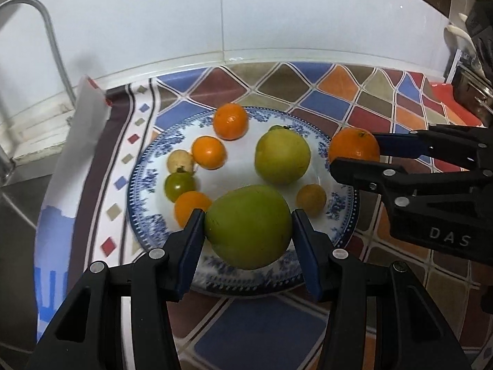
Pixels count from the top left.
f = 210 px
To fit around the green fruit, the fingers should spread 4 centimeters.
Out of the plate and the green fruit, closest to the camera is the green fruit.
